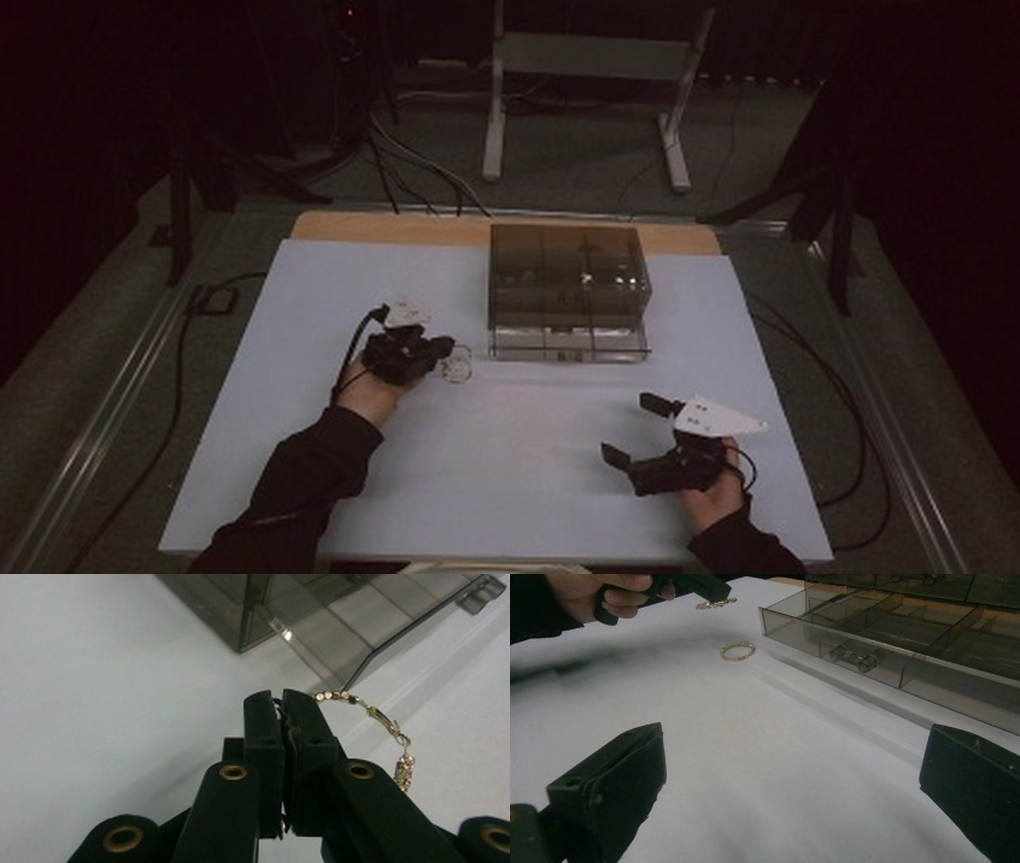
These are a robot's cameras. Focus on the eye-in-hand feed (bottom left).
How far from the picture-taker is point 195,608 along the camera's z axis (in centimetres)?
21.5

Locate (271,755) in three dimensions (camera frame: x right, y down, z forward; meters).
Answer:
(0.004, 0.009, 0.080)

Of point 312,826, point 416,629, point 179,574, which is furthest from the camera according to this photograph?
point 179,574

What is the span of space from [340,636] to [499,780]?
126 mm

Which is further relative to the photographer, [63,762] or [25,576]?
[25,576]

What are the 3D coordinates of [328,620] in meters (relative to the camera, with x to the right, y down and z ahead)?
(0.032, -0.043, 0.145)

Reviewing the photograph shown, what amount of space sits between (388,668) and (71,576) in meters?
0.224

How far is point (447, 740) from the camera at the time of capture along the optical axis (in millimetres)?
194

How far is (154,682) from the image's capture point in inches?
7.37

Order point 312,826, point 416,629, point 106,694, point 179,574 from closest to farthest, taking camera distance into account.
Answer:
point 312,826 → point 416,629 → point 106,694 → point 179,574

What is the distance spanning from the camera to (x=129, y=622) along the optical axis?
0.208m

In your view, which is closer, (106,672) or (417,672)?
(106,672)

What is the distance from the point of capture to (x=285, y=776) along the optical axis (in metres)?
0.086

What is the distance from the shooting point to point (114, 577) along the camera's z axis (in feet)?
0.746

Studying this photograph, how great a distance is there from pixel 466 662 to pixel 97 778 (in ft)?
0.794

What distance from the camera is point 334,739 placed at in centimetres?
8.3

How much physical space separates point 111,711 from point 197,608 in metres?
0.087

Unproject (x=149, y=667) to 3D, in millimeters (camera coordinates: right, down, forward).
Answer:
(-62, -30, 193)

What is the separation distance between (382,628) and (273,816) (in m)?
0.197

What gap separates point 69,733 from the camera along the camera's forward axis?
6.49 inches

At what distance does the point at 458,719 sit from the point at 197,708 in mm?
156

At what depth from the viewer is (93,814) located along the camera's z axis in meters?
0.147

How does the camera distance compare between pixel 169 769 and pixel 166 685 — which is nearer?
pixel 169 769
